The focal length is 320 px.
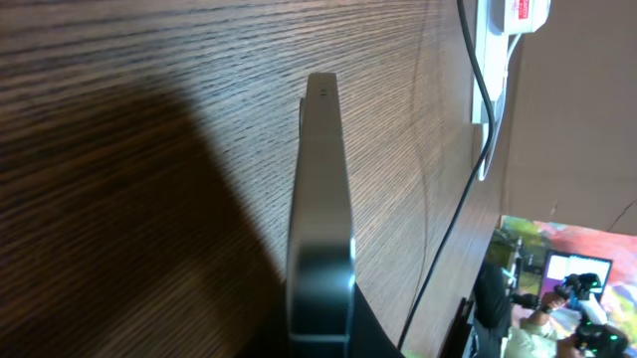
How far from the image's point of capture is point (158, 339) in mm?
97

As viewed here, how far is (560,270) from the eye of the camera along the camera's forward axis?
6.498 feet

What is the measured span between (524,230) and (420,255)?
2.27 meters

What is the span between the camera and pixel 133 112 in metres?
0.08

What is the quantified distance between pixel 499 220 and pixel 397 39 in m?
0.78

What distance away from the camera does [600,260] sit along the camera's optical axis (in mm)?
1904

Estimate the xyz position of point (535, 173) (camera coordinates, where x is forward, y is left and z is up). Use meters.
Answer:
(0.751, -0.509, 0.015)

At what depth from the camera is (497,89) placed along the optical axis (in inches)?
14.30

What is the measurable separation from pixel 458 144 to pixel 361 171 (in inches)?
8.73

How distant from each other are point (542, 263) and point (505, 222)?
0.33 meters

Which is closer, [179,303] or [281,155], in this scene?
[179,303]

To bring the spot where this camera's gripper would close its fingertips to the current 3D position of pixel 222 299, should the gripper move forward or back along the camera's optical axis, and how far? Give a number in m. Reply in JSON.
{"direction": "forward", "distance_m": 0.020}

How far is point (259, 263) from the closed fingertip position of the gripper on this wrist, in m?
0.04

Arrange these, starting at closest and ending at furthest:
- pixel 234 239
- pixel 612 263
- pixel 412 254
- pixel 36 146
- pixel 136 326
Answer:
pixel 36 146 → pixel 136 326 → pixel 234 239 → pixel 412 254 → pixel 612 263

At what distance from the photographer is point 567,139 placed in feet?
2.26

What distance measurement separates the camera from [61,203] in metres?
0.07

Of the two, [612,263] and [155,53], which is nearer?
[155,53]

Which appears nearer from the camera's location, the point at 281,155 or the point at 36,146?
the point at 36,146

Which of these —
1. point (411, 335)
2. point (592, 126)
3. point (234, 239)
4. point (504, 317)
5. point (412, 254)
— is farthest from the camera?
point (504, 317)

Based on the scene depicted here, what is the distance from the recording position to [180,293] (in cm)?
10.1

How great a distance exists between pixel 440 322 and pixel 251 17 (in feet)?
1.45

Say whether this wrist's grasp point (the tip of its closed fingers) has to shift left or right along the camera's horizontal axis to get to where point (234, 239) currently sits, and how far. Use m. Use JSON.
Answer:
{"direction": "left", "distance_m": 0.029}

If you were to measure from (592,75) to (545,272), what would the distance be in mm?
1824

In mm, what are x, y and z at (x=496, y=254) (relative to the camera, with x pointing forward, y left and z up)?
(2174, -1200, -502)

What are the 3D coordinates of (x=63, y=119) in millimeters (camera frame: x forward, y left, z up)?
(70, 56, 13)

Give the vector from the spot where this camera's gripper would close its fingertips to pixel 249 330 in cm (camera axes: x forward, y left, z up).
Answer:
(3.4, 2.7, -2.7)

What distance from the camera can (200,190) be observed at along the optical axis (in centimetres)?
10.1
